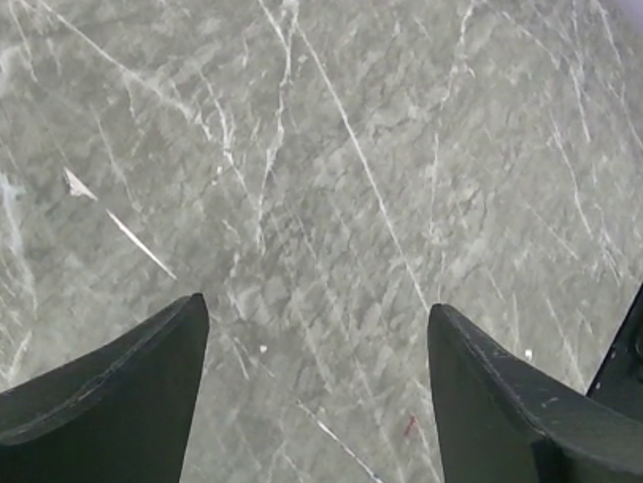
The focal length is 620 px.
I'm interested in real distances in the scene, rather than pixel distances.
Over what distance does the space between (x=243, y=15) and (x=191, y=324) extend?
1.303 ft

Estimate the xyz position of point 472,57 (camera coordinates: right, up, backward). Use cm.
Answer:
(14.3, 17.3, -58.2)

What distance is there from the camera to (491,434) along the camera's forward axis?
8.8cm

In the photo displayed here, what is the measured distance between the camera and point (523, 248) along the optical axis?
1.830 feet

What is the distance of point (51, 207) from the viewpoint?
0.390 meters

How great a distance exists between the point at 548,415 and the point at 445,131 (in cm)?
48.8

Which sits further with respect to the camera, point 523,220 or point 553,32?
point 553,32

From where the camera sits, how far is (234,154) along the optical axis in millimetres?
453

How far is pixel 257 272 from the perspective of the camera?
1.448ft

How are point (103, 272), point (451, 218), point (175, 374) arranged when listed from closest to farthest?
1. point (175, 374)
2. point (103, 272)
3. point (451, 218)

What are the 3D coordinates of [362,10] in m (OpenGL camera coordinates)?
(0.036, 0.200, -0.535)

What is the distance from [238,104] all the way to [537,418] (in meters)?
0.413

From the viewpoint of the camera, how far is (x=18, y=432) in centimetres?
7.1

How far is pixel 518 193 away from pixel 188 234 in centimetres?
31.2

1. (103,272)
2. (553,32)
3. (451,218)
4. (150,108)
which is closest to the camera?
(103,272)

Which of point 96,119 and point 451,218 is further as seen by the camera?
point 451,218

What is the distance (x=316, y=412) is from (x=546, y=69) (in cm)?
42.3

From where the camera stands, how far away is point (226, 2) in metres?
0.477

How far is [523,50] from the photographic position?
0.617 meters

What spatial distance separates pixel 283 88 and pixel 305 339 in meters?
0.193

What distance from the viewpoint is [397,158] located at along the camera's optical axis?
51.7 centimetres

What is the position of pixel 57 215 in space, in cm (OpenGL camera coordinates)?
(-16.4, 1.6, -39.0)

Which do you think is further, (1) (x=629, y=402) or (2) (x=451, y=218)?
(1) (x=629, y=402)
